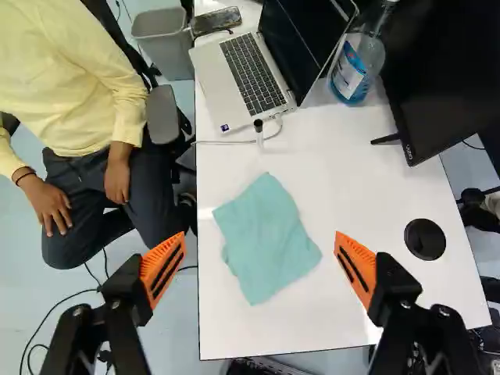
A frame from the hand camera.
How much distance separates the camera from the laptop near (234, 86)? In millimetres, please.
517 millimetres
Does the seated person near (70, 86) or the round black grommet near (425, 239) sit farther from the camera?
The seated person
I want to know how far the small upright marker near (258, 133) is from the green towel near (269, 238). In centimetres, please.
22.7 centimetres
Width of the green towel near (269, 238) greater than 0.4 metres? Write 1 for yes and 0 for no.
0
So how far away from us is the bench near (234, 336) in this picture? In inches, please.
15.0 inches
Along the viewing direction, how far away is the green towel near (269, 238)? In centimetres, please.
41.0 centimetres
